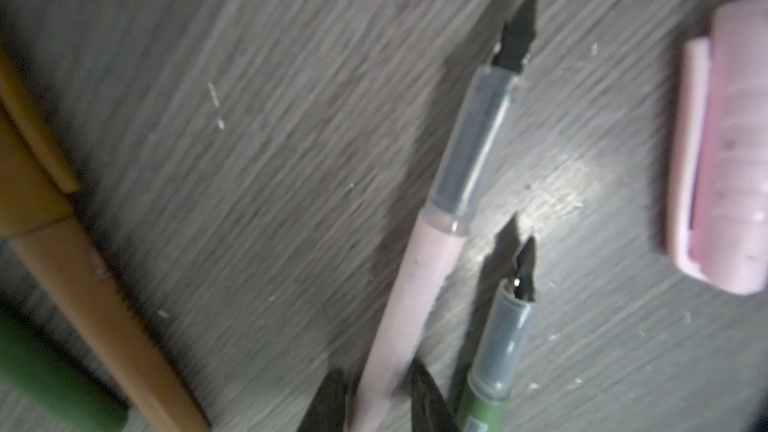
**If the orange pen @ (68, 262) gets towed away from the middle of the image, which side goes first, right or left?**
left

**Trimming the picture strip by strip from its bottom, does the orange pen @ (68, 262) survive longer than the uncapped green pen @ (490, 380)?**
yes

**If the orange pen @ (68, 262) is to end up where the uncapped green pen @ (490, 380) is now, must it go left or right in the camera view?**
right

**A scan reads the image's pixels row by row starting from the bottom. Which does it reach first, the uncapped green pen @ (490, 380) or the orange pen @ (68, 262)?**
the uncapped green pen

